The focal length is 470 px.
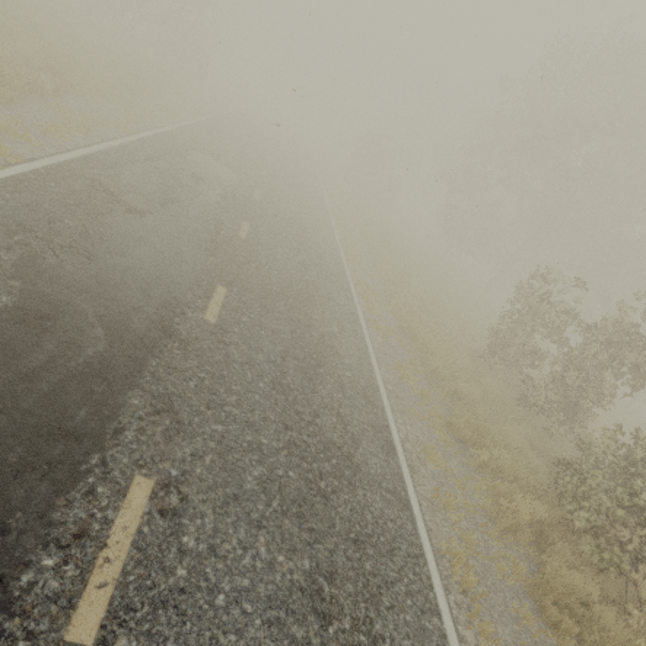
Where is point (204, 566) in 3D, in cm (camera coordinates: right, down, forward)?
(-98, 204, 378)

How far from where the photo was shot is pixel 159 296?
722 centimetres

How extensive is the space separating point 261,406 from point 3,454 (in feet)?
9.85

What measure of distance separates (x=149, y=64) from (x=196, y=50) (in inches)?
420

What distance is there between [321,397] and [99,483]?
3.96 meters

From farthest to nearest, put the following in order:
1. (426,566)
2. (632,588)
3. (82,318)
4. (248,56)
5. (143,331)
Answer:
(248,56) > (632,588) > (143,331) > (82,318) > (426,566)

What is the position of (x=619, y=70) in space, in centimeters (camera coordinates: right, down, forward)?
(1681, -1412, 2697)

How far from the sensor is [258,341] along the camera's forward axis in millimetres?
7777

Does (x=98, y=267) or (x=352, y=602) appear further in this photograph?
(x=98, y=267)

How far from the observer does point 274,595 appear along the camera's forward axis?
388 cm

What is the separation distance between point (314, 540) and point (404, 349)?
8860 millimetres

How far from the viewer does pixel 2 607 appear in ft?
9.35

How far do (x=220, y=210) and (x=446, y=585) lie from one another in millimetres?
10484

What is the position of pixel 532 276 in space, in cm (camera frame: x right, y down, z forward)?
(760, -163, 1656)

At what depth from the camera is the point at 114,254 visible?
759cm

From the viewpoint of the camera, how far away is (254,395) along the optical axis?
6360 millimetres

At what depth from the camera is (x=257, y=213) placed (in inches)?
585

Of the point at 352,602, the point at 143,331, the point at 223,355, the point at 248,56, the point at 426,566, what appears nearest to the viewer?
the point at 352,602

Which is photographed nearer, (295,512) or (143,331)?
(295,512)

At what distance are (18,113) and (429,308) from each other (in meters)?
13.4

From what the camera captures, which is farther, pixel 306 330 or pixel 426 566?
pixel 306 330

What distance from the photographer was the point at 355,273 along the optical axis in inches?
676

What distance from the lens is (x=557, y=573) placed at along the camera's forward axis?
22.0 ft
